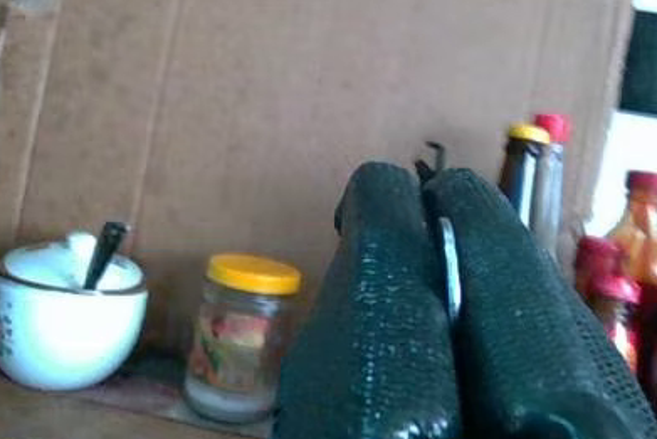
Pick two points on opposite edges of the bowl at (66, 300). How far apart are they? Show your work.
Real span ≈ 11.3 cm
Opposite edges: (66, 239), (66, 389)
Span in the image = 389 − 239 = 150 px
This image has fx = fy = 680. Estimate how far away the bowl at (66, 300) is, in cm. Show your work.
Distance = focal length × real span / span in the image = 680 × 11.3 / 150 = 51.2 cm
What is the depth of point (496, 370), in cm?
5.9
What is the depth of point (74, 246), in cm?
53.5
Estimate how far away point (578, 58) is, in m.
0.570
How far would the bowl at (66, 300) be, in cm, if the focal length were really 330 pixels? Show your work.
Distance = focal length × real span / span in the image = 330 × 11.3 / 150 = 24.9 cm
